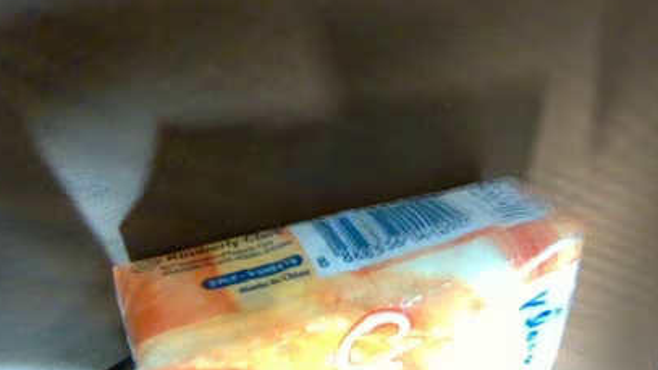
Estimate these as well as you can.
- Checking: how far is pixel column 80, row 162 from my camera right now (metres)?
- 0.081 m, roughly.
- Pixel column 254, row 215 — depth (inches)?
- Approximately 3.8 in.
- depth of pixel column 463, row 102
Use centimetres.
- Estimated at 10.1 cm.
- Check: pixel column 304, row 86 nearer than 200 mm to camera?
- yes
